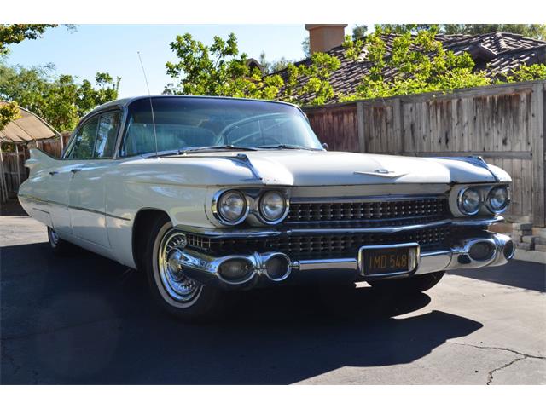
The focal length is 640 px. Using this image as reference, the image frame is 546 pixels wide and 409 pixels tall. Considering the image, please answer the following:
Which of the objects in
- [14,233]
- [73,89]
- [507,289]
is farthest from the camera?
[73,89]

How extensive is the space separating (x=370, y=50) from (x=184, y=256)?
600 inches

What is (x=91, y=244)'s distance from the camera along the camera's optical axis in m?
5.69

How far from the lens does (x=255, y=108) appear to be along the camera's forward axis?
5.55 meters

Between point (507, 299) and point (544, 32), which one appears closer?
point (507, 299)

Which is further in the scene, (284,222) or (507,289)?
(507,289)

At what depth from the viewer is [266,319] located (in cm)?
452

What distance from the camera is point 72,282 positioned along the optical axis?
5.93 meters

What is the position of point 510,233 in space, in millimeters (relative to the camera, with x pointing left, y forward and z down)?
(-2813, 7594, 338)

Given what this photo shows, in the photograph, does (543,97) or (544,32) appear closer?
(543,97)

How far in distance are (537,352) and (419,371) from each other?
2.86 feet

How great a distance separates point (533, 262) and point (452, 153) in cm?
217

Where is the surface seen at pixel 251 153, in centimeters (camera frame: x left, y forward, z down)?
(16, 461, -36)

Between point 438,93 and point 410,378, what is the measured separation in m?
6.21

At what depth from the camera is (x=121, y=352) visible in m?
3.86

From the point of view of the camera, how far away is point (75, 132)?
22.3 ft

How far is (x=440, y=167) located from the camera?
4516mm

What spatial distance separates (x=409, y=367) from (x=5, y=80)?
3089 centimetres

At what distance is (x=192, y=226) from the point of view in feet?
13.0

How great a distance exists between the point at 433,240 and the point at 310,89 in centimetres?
1433

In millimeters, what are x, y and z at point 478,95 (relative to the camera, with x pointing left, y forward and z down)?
(-2637, 8242, -1409)

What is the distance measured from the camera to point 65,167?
21.2ft

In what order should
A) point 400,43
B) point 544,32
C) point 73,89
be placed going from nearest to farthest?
point 400,43 → point 73,89 → point 544,32
